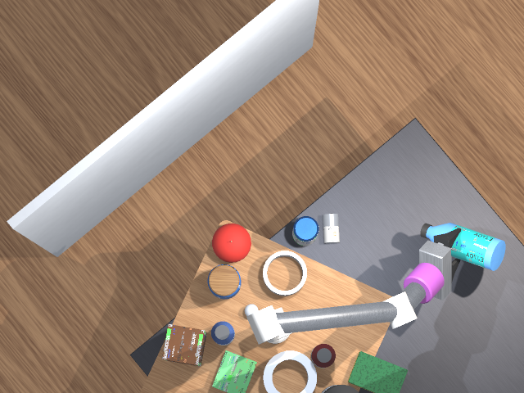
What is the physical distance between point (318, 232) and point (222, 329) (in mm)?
283

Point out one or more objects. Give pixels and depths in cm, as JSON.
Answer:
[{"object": "jar", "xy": [224, 282], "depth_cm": 401.9}, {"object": "sponge", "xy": [377, 374], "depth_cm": 406.8}]

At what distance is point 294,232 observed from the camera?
13.133ft

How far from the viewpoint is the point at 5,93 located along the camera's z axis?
15.689 feet

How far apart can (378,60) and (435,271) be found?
106.5 cm

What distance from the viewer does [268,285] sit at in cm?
407.4

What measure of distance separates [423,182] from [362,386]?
0.457 m

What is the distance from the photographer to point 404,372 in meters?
4.068

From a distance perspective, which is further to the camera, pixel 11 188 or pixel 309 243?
pixel 11 188

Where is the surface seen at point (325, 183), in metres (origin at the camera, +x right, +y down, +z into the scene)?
(0.156, -0.031, 4.760)

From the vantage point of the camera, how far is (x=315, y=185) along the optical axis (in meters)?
4.760

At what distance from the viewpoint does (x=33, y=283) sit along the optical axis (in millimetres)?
4736

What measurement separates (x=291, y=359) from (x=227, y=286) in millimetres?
210

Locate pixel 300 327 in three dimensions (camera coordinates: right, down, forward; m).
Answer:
(0.072, 0.249, 3.666)

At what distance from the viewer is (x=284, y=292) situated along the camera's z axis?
4.073 m

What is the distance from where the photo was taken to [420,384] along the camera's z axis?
4.102m

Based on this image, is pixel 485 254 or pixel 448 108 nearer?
pixel 485 254
